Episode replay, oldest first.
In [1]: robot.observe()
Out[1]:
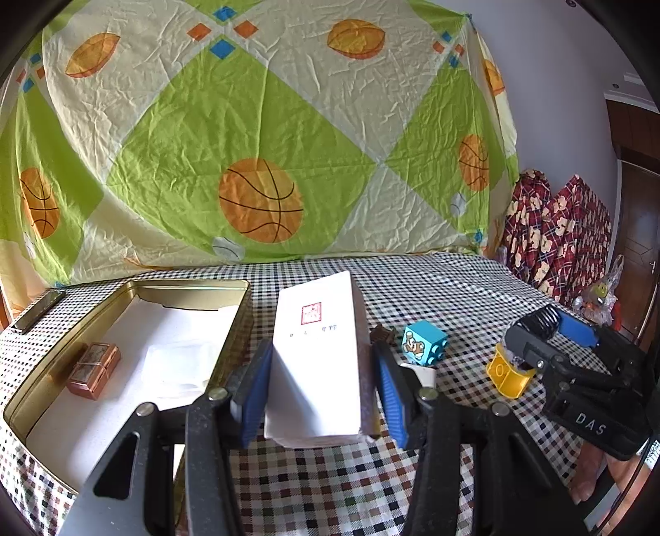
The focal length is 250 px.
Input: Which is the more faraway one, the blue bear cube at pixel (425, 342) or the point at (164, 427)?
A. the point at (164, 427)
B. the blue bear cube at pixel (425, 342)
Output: B
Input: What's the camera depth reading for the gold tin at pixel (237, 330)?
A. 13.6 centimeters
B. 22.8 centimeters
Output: B
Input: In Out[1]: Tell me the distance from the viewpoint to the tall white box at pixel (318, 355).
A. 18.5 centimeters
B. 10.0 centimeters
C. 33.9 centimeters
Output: B
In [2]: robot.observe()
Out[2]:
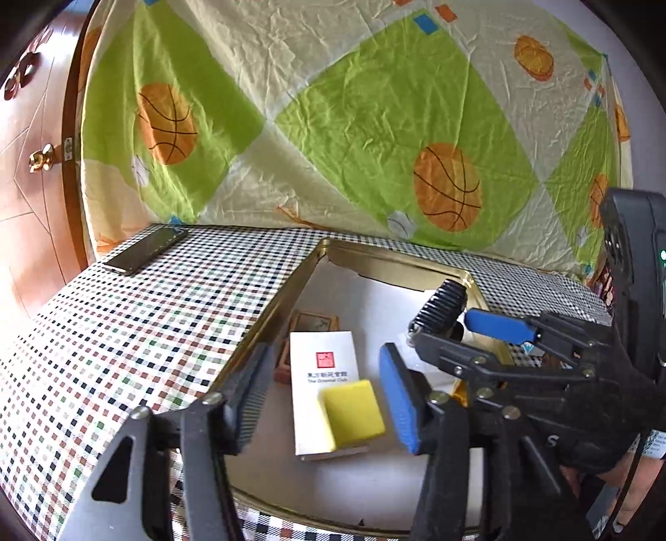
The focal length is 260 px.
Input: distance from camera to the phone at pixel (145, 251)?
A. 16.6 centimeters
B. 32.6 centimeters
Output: B
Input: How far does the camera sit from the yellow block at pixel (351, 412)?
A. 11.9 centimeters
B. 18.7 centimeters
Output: A
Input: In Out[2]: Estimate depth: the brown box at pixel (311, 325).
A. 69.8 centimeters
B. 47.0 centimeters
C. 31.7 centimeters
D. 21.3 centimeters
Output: D
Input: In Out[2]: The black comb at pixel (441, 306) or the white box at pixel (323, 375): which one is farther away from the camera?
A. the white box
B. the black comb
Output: B
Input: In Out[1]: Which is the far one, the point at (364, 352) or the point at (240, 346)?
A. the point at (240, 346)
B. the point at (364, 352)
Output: A
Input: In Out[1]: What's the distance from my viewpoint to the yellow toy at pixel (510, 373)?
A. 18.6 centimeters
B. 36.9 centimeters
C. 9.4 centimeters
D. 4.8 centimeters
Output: A
